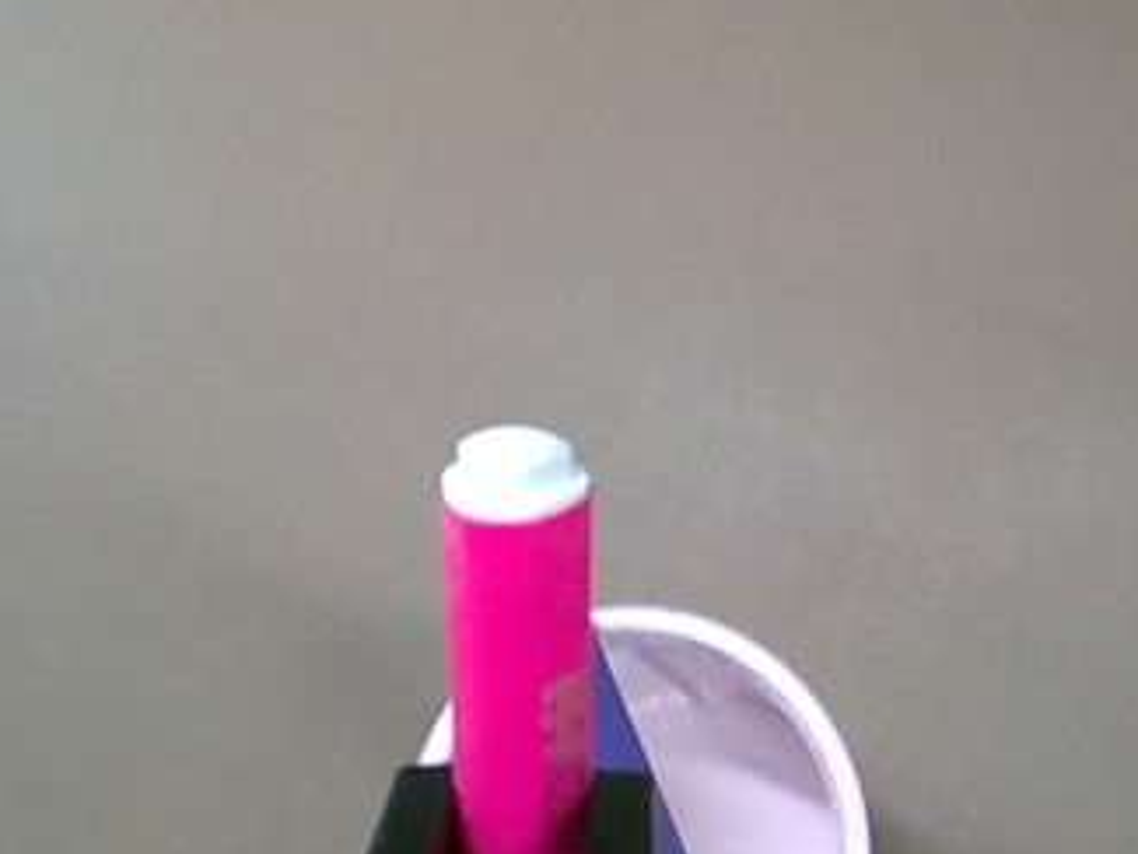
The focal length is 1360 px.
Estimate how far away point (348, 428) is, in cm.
40.9
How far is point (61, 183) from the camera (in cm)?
46.3
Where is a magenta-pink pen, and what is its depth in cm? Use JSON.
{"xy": [516, 491], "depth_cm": 12.9}
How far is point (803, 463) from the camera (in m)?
0.377
